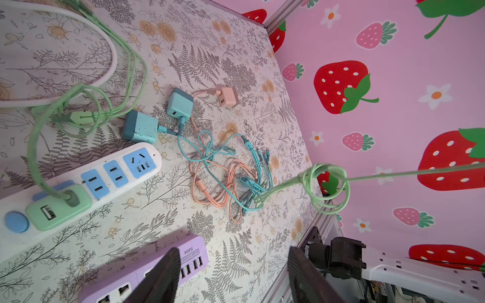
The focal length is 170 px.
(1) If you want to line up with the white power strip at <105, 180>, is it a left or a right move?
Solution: left
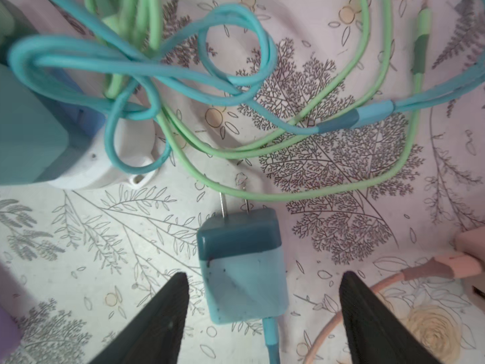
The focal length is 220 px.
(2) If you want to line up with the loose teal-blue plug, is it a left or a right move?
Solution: left
